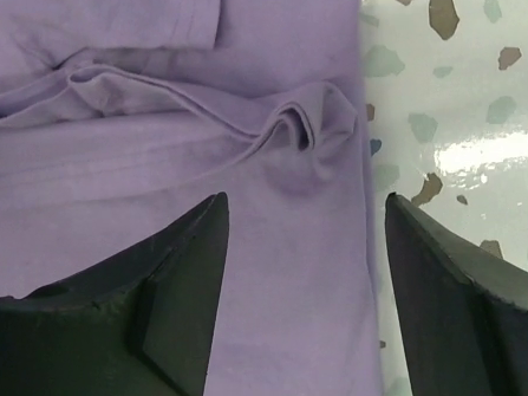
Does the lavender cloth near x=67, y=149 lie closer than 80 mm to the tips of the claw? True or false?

false

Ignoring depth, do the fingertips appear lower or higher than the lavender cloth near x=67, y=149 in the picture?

lower

